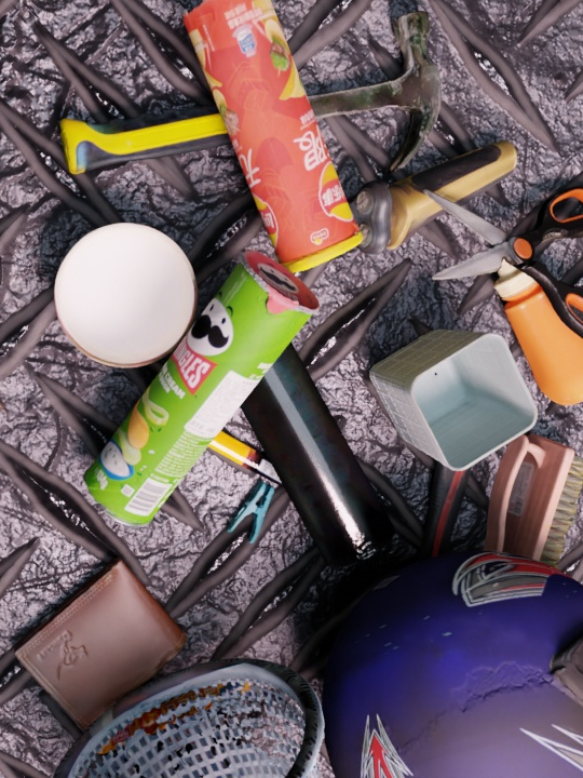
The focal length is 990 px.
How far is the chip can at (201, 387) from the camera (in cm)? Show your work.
Edge pixels: (289, 271), (104, 506)
Actual size across the line of sight ≈ 23.6 cm
Size in pixels = √((289 - 104)² + (506 - 271)²) = 299 px
Depth = focal length × actual size / size in pixels = 990 × 23.6 / 299 = 78.1 cm
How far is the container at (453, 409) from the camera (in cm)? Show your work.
Edge pixels: (397, 432), (516, 363)
Actual size across the line of sight ≈ 11.7 cm
Size in pixels = √((516 - 397)² + (432 - 363)²) = 138 px
Depth = focal length × actual size / size in pixels = 990 × 11.7 / 138 = 83.9 cm
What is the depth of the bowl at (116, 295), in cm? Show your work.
Edge pixels: (124, 222), (124, 368)
Actual size across the line of sight ≈ 11.8 cm
Size in pixels = 368 - 222 = 146 px
Depth = focal length × actual size / size in pixels = 990 × 11.8 / 146 = 80.0 cm
